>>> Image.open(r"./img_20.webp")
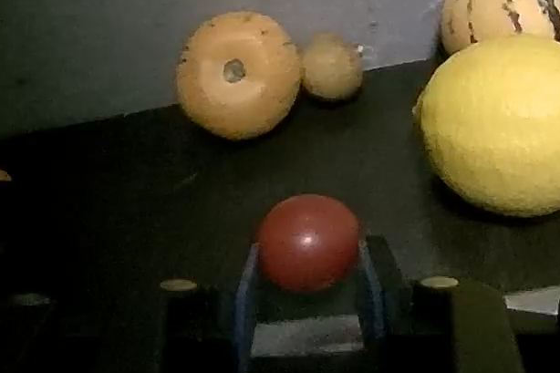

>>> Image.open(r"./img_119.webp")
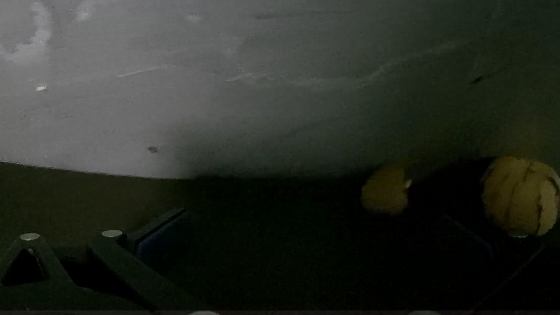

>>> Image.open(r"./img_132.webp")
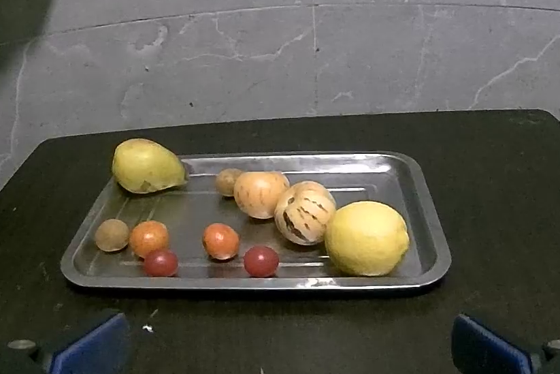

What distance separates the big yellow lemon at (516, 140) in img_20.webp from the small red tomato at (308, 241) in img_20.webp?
About 0.065 metres apart.

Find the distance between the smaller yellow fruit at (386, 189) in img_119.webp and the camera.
0.171 metres.

